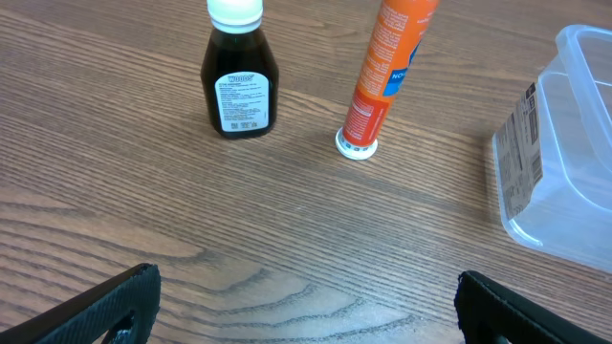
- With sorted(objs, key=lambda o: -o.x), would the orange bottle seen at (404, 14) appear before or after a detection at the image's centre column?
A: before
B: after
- A
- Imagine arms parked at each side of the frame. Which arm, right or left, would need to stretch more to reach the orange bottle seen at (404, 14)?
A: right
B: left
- B
